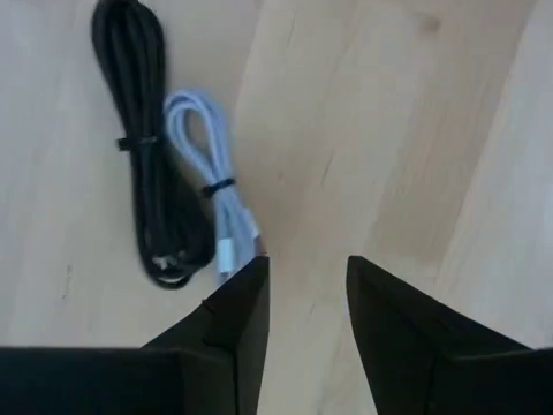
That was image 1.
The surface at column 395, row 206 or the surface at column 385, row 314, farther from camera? the surface at column 395, row 206
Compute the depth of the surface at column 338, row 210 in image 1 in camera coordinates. 0.222 m
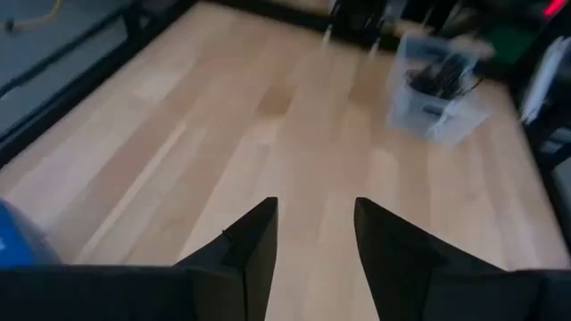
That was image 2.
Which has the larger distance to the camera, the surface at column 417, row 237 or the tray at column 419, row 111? the tray at column 419, row 111
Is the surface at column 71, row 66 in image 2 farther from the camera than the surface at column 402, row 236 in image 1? yes
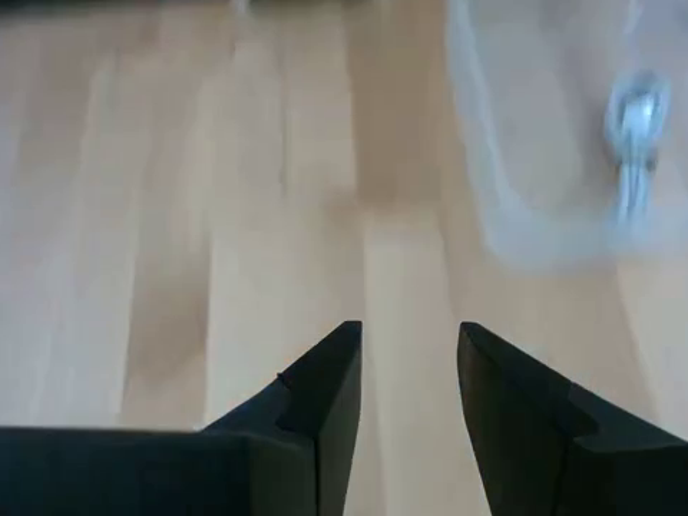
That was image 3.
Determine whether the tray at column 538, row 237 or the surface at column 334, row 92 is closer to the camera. the tray at column 538, row 237
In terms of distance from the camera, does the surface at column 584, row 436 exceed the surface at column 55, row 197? no
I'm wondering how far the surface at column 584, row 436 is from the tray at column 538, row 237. 0.231 m
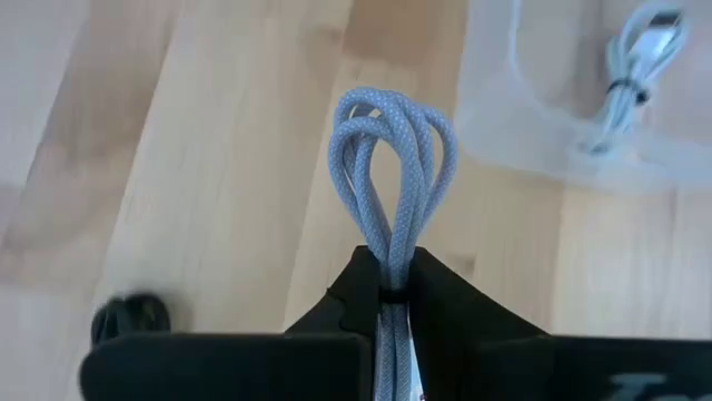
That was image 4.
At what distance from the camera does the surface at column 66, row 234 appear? 0.181 m
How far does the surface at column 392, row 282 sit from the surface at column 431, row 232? 0.112 m
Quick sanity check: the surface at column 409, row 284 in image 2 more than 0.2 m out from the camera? no
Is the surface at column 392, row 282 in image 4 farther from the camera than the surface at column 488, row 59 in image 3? no
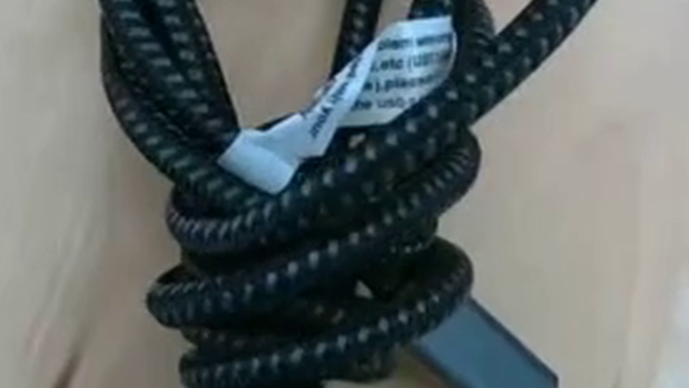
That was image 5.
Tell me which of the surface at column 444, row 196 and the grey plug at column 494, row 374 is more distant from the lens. the grey plug at column 494, row 374
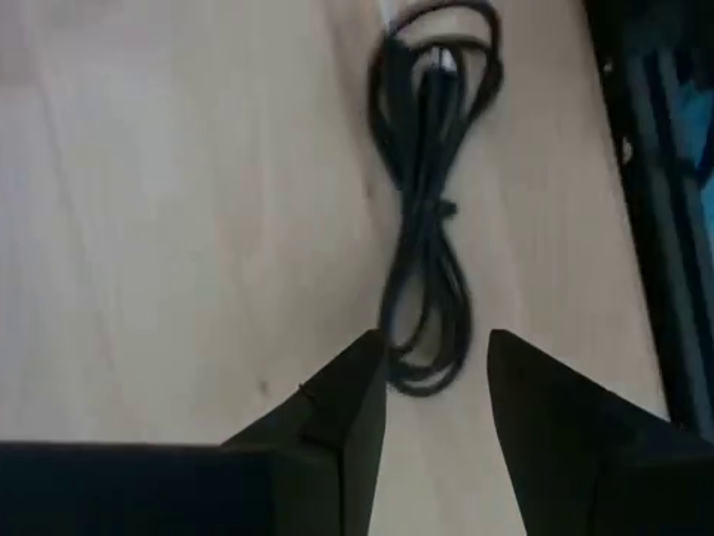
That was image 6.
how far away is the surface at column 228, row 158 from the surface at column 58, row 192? 0.059 m
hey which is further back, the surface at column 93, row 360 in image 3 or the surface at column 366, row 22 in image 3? the surface at column 366, row 22 in image 3
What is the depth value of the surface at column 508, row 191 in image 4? 0.206 m
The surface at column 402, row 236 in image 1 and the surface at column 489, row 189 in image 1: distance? 0.059 m
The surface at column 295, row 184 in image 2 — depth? 0.398 m
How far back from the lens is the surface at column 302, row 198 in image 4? 0.195 m
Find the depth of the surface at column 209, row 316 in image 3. 0.277 m
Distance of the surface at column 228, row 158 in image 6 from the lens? 0.180 m
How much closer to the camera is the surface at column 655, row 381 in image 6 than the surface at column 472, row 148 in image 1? 0.030 m
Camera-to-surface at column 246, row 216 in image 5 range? 0.100 m
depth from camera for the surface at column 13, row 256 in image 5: 0.126 m
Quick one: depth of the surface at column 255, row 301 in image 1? 0.082 m
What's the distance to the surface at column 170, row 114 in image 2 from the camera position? 0.444 m
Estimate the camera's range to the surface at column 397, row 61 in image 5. 0.110 m
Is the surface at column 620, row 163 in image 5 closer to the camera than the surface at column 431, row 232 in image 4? yes
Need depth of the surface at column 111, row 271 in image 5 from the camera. 0.130 m
